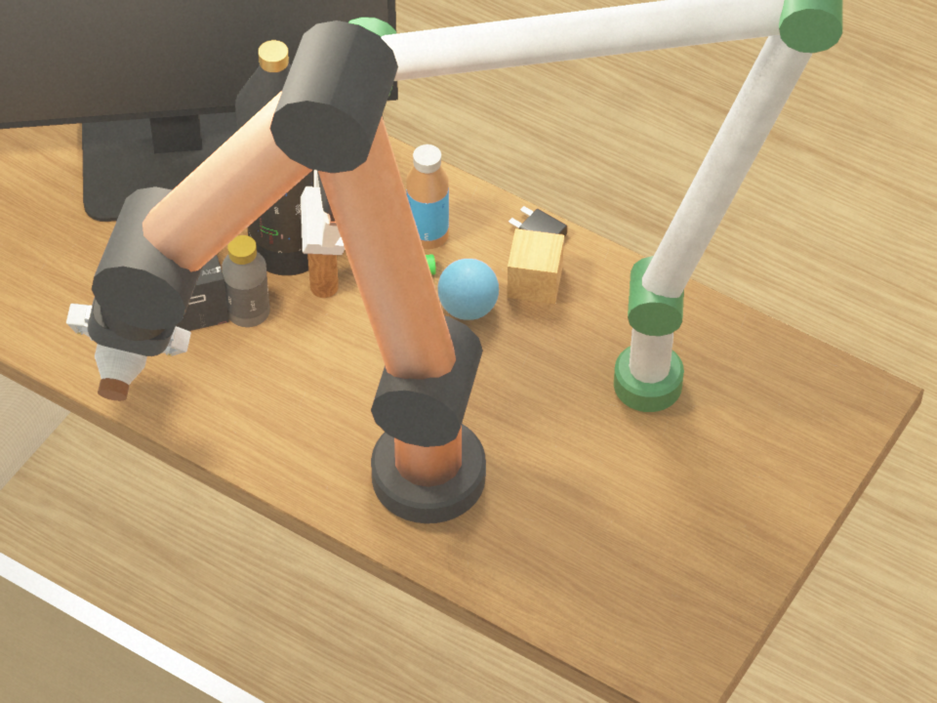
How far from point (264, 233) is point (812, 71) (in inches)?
60.00

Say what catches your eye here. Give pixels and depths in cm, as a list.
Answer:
- monitor (146, 78): 290.3 cm

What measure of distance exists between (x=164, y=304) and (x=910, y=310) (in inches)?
66.99

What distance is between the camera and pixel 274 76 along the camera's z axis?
2.706 metres

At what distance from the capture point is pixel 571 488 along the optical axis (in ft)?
9.005

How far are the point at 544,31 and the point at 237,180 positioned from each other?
0.317 metres

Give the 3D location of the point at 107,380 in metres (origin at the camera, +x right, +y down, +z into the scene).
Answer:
(-0.364, 0.029, 2.651)

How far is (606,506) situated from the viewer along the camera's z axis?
8.961 ft

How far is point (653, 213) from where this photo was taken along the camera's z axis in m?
3.969

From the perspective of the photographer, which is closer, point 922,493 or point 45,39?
point 45,39

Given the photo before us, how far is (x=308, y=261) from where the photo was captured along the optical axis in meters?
2.863

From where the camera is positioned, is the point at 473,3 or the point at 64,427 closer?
the point at 64,427

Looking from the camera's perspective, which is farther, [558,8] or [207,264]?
[558,8]

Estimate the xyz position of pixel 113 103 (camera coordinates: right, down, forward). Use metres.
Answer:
(-0.396, -0.276, 2.929)

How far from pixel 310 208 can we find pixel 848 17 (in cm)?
180.2

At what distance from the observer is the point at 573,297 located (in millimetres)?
2901

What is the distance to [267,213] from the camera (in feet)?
9.310

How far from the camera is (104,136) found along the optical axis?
3.031 metres
